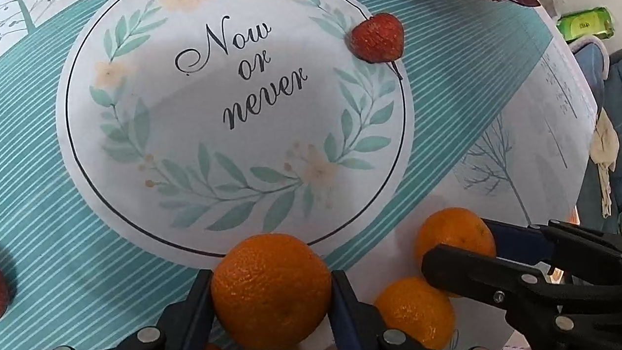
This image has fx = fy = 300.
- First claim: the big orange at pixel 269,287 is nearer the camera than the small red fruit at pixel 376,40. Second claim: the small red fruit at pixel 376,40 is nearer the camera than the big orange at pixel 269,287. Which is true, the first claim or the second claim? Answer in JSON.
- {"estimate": "the first claim"}
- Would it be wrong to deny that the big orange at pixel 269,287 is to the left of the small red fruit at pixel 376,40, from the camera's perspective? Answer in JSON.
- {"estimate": "yes"}
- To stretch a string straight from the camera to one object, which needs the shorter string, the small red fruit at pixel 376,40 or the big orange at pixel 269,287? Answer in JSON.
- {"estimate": "the big orange"}
